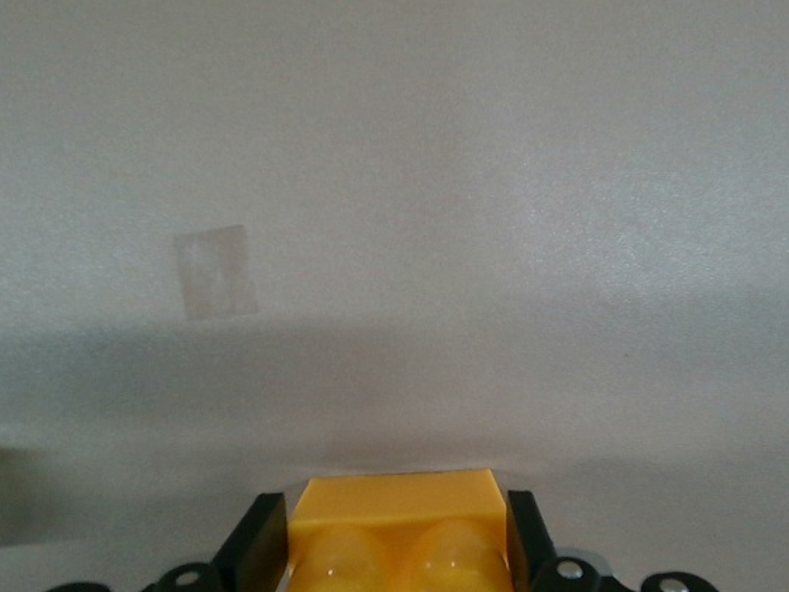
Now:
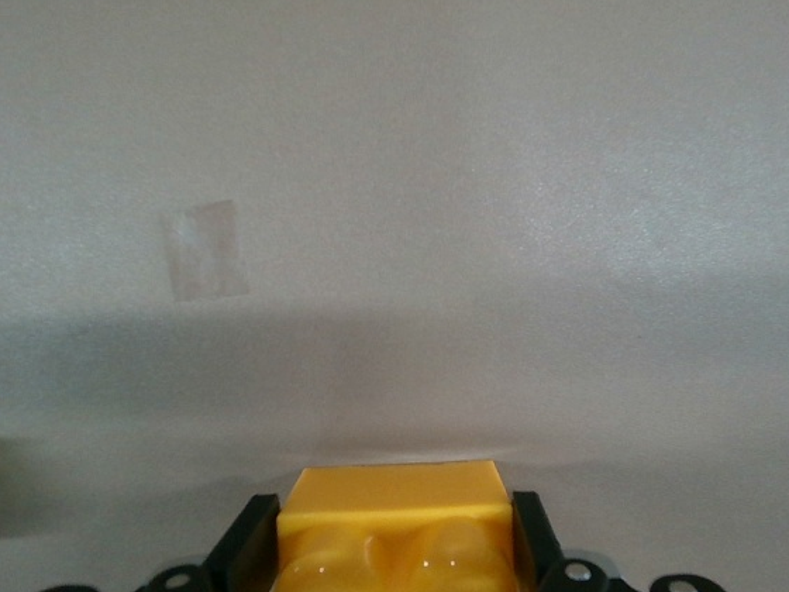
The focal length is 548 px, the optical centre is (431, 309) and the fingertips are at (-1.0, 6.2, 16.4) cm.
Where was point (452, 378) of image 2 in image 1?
[450, 393]
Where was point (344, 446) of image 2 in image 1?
[348, 456]
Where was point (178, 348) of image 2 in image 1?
[189, 364]
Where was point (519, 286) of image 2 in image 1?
[512, 307]
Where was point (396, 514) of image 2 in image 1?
[399, 520]
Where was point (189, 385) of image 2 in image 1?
[200, 399]
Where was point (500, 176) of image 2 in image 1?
[495, 204]
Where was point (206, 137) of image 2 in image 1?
[218, 165]
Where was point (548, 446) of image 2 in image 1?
[542, 456]
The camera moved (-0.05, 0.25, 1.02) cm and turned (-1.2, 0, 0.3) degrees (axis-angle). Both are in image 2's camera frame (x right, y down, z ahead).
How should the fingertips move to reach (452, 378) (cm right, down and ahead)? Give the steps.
Match in image 1: (450, 393)
Lens distortion: small
Without the rotation = (450, 393) rotated by (1.2, 0, -0.3) degrees = (450, 381)
Shift in y = 381 − 378 = 3 px, too small to triangulate
Depth ≈ 17.7 cm
Right of the camera = (x − centre x) × depth ÷ focal length = (452 − 431) × 17.7 ÷ 548 = 0.7 cm
Down from the camera = (y − centre y) × depth ÷ focal length = (378 − 309) × 17.7 ÷ 548 = 2.2 cm
From the fingertips = (right, down, depth) − fingertips = (0.7, 2.2, 17.7) − (-1.0, 6.2, 16.4) = (1.7, -4.0, 1.3) cm
Between the fingers? no
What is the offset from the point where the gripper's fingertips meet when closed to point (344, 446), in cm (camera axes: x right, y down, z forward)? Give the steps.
Match in image 1: (348, 456)
Lens distortion: small
Without the rotation = (348, 456) rotated by (1.2, 0, -0.3) degrees = (349, 444)
Shift in x = 349 − 344 = 5 px, too small to triangulate
Depth ≈ 17.5 cm
Right of the camera = (x − centre x) × depth ÷ focal length = (344 − 431) × 17.5 ÷ 548 = -2.8 cm
Down from the camera = (y − centre y) × depth ÷ focal length = (446 − 309) × 17.5 ÷ 548 = 4.4 cm
From the fingertips = (right, down, depth) − fingertips = (-2.8, 4.4, 17.5) − (-1.0, 6.2, 16.4) = (-1.8, -1.8, 1.1) cm
Between the fingers? maybe
